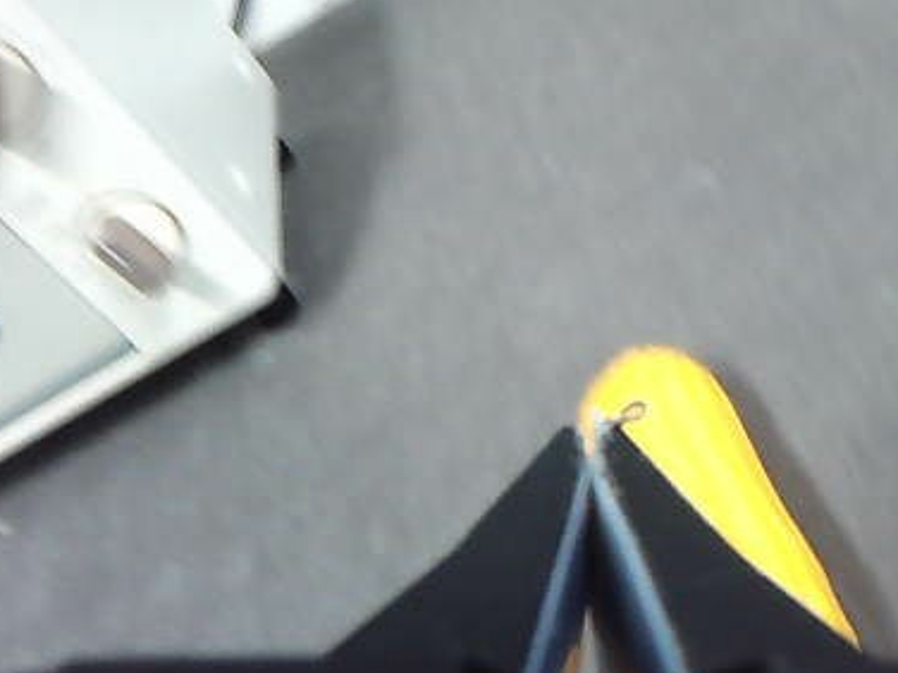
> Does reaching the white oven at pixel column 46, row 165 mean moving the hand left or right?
left
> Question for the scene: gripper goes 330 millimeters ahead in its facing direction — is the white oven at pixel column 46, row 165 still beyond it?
no
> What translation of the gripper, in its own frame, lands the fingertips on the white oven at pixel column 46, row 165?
197 millimeters to the left, 42 millimeters down and 260 millimeters forward
